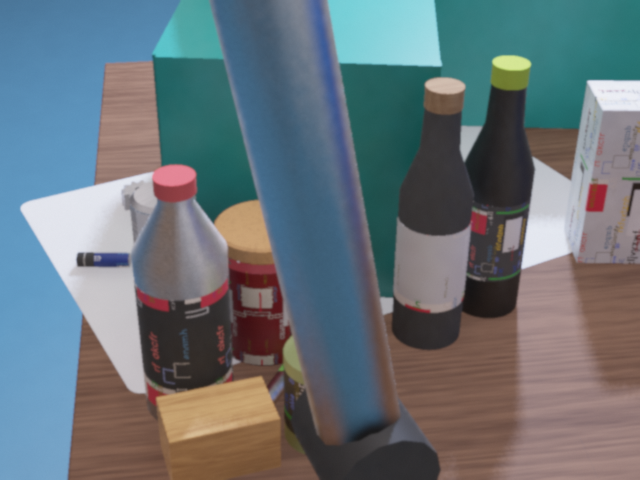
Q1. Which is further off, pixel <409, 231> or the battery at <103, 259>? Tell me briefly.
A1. The battery at <103, 259> is deeper.

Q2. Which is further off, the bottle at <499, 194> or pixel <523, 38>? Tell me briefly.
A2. Pixel <523, 38> is deeper.

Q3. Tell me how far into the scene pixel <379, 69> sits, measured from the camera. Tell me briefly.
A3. I'd say 81.5 cm.

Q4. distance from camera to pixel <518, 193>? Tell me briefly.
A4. Roughly 84.3 cm.

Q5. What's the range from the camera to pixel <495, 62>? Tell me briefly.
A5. Around 81.0 cm.

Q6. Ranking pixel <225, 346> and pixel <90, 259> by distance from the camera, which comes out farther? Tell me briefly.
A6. The more distant is pixel <90, 259>.

